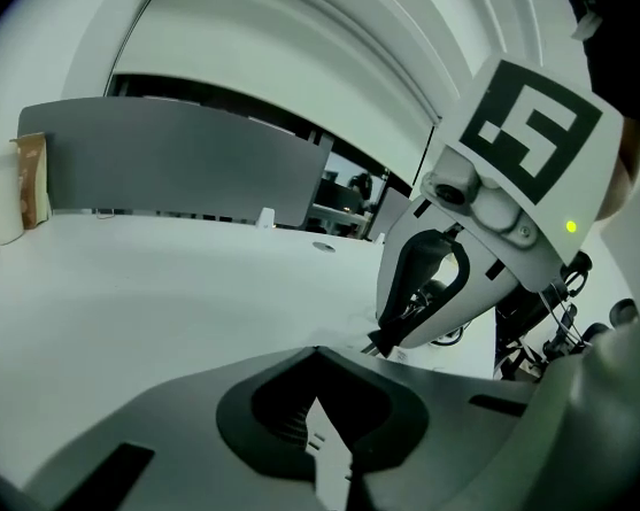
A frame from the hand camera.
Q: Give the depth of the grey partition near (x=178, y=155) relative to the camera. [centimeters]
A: Approximately 26.9 cm.
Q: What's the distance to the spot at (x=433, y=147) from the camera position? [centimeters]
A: Approximately 115.7 cm.
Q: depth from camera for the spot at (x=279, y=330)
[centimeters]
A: Approximately 17.7 cm.
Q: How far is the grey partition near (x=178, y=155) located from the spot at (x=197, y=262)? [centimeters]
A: Approximately 24.6 cm.
